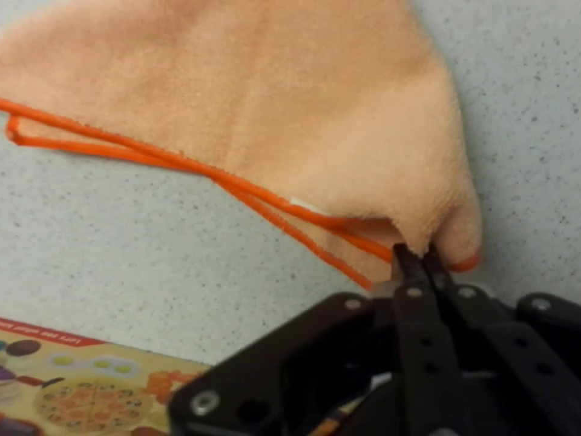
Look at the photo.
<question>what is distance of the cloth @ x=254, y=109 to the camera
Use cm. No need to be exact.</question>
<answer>21 cm</answer>
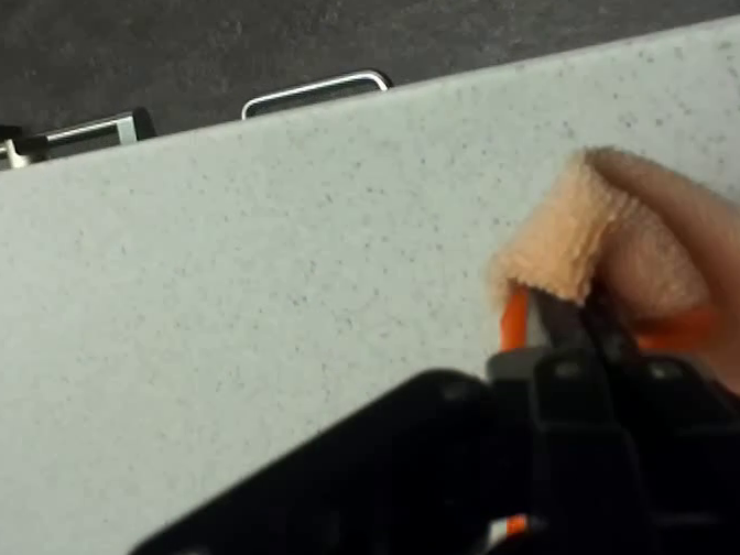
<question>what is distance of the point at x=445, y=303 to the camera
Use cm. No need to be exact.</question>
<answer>27 cm</answer>
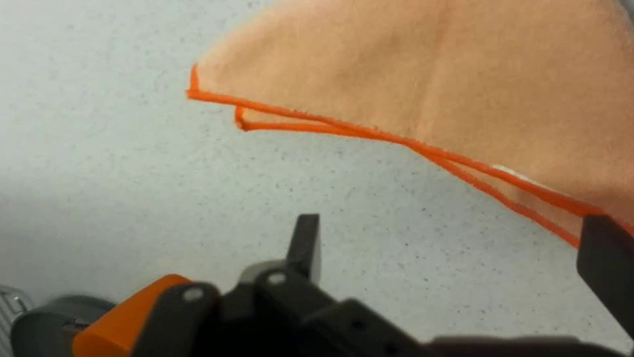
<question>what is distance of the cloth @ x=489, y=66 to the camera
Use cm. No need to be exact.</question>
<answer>22 cm</answer>
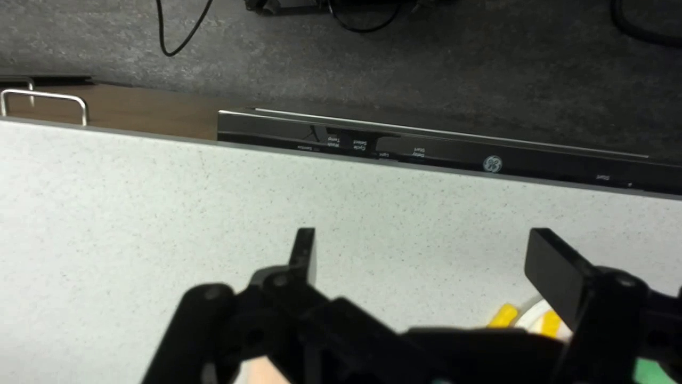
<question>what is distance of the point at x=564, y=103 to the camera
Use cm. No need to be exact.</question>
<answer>121 cm</answer>
